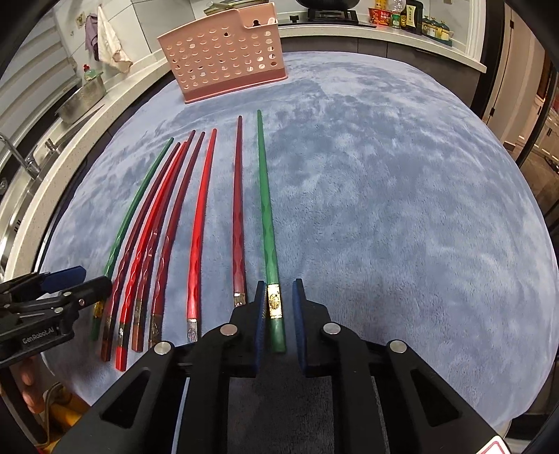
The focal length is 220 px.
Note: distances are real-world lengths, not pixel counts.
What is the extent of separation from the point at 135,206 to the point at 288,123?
0.586 feet

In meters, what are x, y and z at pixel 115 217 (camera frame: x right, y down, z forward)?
(-0.177, -0.018, 0.181)

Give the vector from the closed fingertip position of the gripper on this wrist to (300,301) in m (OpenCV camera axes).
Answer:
(0.008, -0.005, -0.031)

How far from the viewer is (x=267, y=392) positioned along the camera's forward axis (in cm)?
9.4

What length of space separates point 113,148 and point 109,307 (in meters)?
0.313

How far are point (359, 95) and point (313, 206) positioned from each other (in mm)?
186

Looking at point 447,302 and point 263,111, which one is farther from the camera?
point 263,111

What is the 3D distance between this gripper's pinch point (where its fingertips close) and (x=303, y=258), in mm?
25

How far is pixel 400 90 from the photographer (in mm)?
220

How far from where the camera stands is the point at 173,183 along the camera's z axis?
0.187m

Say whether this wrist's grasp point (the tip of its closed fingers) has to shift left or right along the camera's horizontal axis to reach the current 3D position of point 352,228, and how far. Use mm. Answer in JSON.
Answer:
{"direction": "right", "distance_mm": 45}

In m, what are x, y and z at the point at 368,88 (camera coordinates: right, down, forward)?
(0.118, -0.197, 0.226)

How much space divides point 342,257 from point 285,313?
0.047 meters

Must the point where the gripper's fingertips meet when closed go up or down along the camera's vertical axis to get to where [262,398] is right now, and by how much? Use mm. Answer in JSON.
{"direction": "down", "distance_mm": 52}

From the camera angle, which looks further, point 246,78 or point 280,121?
point 246,78

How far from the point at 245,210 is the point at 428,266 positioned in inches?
5.22

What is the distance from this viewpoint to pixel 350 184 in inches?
6.01

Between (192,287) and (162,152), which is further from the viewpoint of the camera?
(162,152)

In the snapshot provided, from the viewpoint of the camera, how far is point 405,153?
0.526 feet

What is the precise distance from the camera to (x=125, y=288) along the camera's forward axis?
13.9 cm

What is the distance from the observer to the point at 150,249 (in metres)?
0.152

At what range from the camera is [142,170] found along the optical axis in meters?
0.211

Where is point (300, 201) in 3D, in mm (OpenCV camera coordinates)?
(14, -24, 153)

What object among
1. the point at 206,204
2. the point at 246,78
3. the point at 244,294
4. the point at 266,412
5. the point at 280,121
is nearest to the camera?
the point at 266,412

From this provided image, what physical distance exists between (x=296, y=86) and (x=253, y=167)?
177mm

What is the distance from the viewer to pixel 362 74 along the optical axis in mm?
259

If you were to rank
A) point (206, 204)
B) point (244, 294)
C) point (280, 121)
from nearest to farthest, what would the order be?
point (244, 294)
point (206, 204)
point (280, 121)
